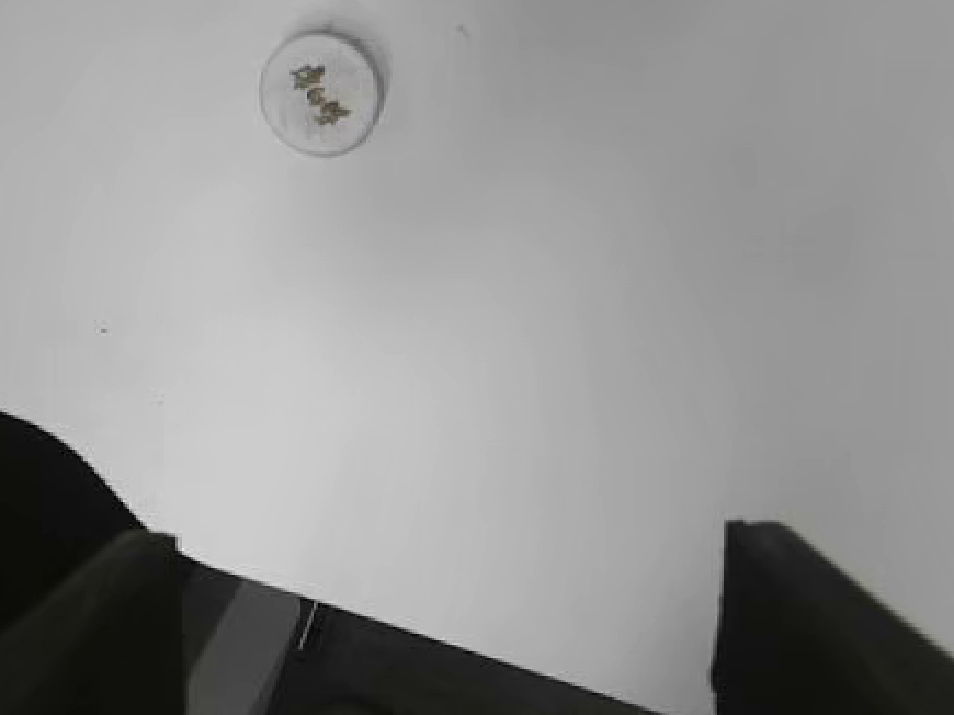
The gripper must shift which way to line up with the cap at (323, 95), left or right?

left

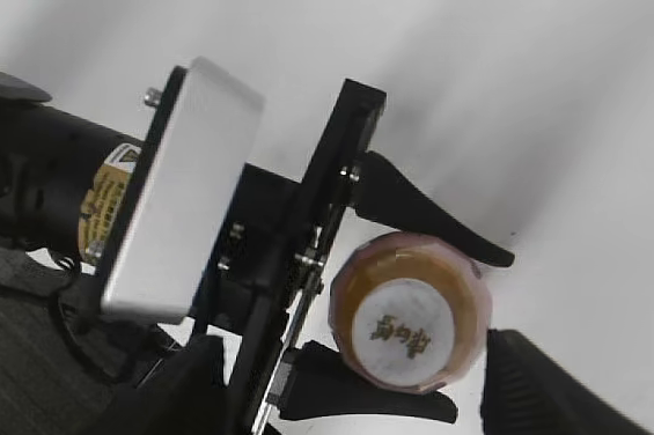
The gripper must shift which way to line up with the cap at (404, 326), left or right?

right

